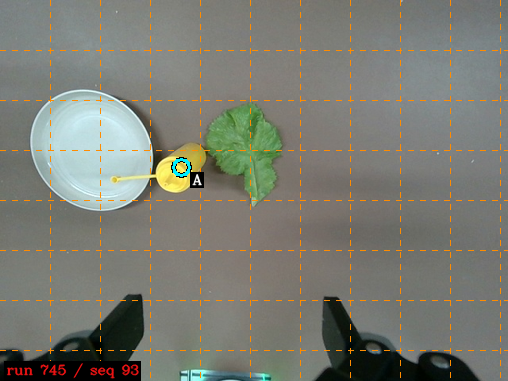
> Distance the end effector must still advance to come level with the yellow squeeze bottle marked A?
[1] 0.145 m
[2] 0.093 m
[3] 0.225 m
[3] 0.225 m
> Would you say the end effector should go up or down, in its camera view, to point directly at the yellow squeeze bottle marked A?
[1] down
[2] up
[2] up
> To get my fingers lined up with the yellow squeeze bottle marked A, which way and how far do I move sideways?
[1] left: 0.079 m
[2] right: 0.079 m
[1] left: 0.079 m
